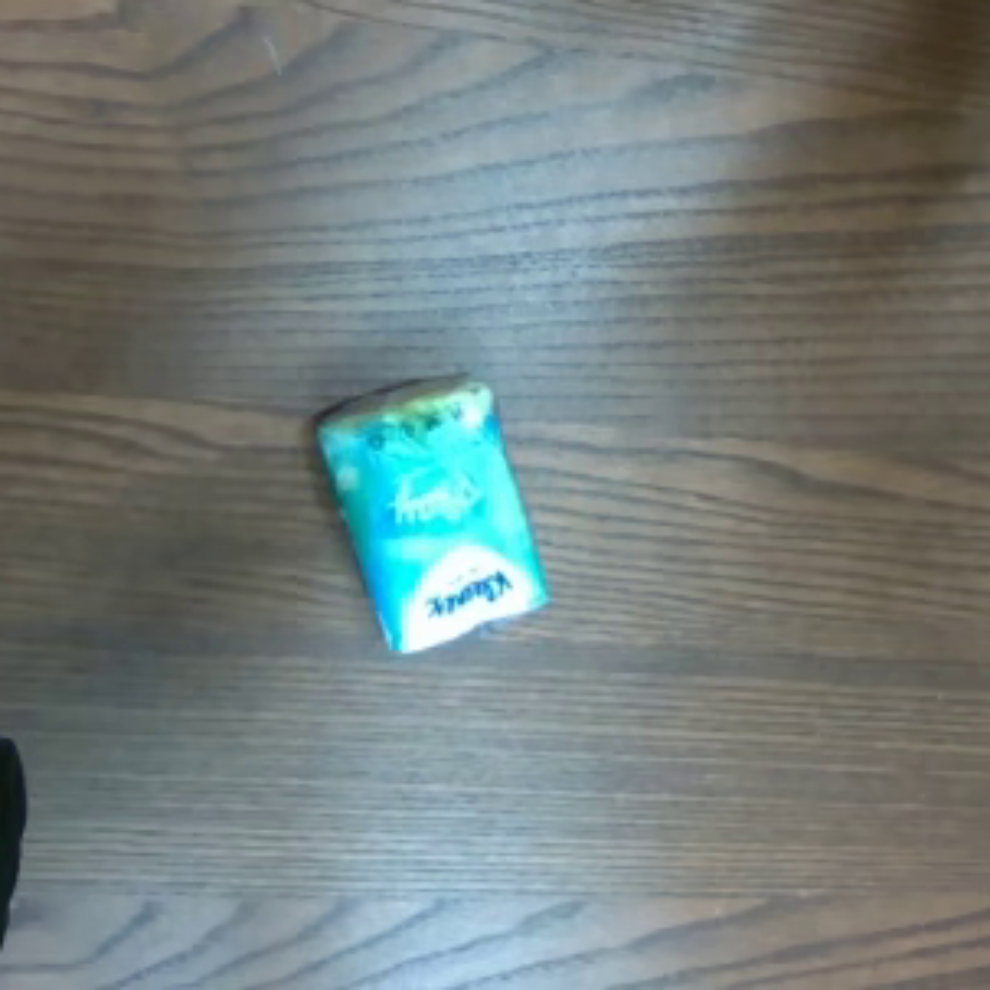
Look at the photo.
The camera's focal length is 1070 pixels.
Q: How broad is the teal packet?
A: about 50mm
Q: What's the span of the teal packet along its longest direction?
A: about 77mm
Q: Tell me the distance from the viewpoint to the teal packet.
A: about 310mm
